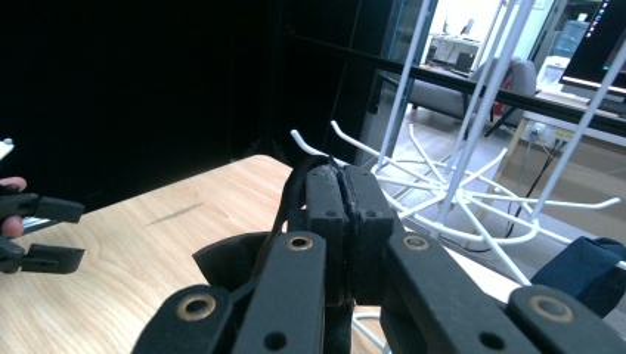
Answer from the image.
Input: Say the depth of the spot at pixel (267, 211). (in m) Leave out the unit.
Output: 0.49
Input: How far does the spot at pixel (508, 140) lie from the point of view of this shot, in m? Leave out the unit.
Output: 3.09
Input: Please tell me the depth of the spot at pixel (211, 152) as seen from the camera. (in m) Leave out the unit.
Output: 1.40
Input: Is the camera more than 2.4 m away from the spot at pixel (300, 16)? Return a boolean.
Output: False
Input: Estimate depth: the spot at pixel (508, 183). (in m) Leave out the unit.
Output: 1.32
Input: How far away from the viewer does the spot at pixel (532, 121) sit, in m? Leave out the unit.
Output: 1.19
